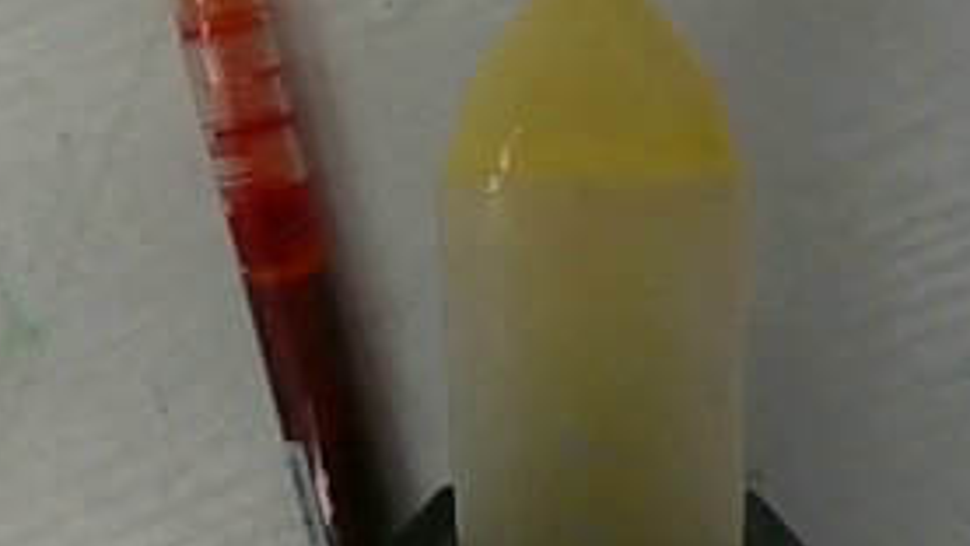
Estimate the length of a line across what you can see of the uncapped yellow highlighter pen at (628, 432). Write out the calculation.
True span ≈ 2.3 cm
Edges: (453, 432), (740, 432)
Apparent span = 740 - 453 = 287 px
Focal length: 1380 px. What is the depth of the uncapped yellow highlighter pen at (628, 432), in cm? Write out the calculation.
Depth = focal length · true span / apparent span = 1380 · 2.3 / 287 = 11.1 cm
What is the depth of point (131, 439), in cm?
16.1
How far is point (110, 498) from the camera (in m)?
0.163
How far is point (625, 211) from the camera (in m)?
0.102
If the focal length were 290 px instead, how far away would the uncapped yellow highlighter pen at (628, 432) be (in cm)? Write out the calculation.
Depth = focal length · true span / apparent span = 290 · 2.3 / 287 = 2.3 cm
